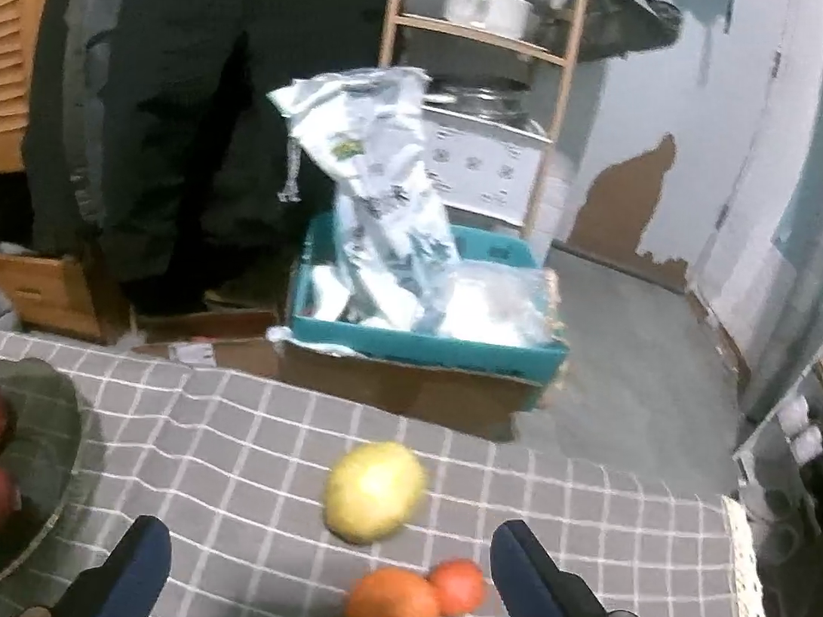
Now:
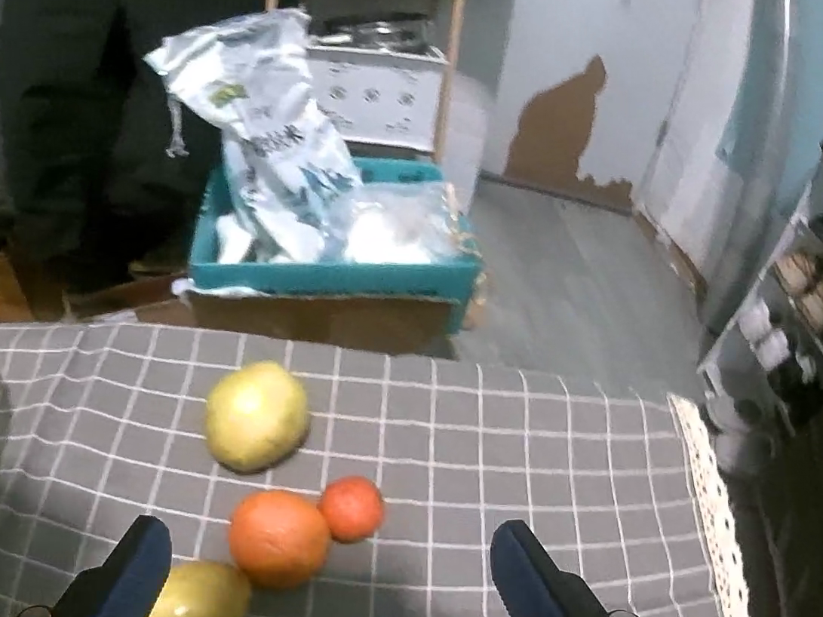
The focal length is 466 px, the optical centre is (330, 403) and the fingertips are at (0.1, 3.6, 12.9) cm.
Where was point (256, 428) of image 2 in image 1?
[383, 507]
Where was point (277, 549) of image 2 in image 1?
out of view
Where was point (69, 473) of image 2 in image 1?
[175, 524]
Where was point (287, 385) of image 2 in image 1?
[414, 469]
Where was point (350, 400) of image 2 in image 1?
[455, 482]
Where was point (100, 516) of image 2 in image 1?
[208, 572]
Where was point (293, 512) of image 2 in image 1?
[408, 589]
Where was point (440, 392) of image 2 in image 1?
[534, 482]
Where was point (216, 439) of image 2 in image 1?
[339, 511]
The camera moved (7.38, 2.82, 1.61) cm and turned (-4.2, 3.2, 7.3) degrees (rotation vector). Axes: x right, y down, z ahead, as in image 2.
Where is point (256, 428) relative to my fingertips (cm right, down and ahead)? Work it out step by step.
In image 1: (383, 507)
Lens distortion: small
Without the rotation = (383, 507) rotated by (4.2, -3.2, -7.3) degrees = (367, 466)
Parallax in x = 367 - 256 = 111 px
Pixels from centre = 367 - 330 = 37 px
Depth = (focal length × move right - pixels from centre × move ahead) / parallax = (466 × 7.38 - 37 × 1.61) / 111 = (3439.08 - 59.57) / 111 = 3379.51 / 111 = 30.4 cm
Right of the camera = (x - centre x) × depth / focal length = (256 - 330) × 30.4 / 466 = -4.8 cm
Down from the camera = (y - centre y) × depth / focal length = (428 - 403) × 30.4 / 466 = 1.6 cm
Offset = (right, down, depth) - fingertips = (-4.8, 1.6, 30.4) - (0.1, 3.6, 12.9) = (-4.9, -2.0, 17.5) cm
Would the fingertips close on that exact spot? no
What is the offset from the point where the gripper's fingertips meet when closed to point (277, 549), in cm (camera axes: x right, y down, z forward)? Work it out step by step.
In image 1: out of view, so can't triangulate
Depth ≈ 25.9 cm
Right of the camera ≈ -3.1 cm
Down from the camera ≈ 8.5 cm
Offset = (right, down, depth) - fingertips = (-3.1, 8.5, 25.9) - (0.1, 3.6, 12.9) = (-3.2, 4.9, 13.0) cm
Would the fingertips close on that exact spot? no
